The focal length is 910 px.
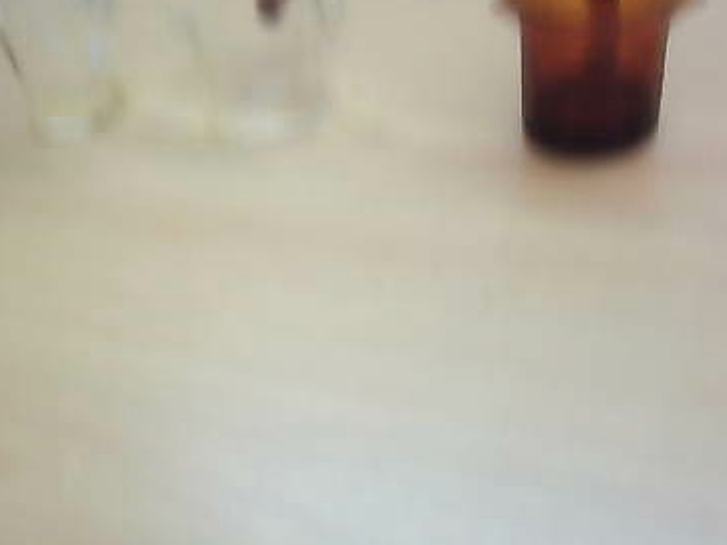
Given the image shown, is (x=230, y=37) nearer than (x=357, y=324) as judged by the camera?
No

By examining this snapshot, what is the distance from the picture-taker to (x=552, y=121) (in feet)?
1.165

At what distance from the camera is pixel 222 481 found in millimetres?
259

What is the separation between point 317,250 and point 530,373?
9.6 cm

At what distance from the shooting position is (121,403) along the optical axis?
0.942 feet

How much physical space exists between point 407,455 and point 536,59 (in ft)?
0.525

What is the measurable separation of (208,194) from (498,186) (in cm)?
11.6

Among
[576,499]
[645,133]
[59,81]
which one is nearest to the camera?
[576,499]

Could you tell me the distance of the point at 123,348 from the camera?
0.307 m

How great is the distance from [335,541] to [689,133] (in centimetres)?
21.8

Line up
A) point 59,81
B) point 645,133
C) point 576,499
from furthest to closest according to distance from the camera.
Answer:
1. point 59,81
2. point 645,133
3. point 576,499

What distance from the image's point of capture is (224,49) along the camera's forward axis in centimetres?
47.9

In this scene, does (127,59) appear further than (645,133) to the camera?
Yes

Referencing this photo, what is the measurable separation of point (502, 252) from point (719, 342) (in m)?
0.075

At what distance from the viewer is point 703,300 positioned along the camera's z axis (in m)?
0.294

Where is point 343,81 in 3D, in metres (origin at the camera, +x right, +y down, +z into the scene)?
(-0.010, -0.091, 0.435)

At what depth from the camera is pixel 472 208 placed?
1.132 feet

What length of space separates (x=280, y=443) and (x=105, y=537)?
5.6 cm

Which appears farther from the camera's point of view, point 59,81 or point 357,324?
point 59,81

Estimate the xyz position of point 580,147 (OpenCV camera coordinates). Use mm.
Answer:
(81, -47, 356)

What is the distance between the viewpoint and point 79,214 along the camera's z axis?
0.374 meters

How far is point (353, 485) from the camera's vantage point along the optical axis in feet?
0.832

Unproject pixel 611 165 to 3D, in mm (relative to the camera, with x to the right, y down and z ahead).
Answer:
(91, -40, 354)
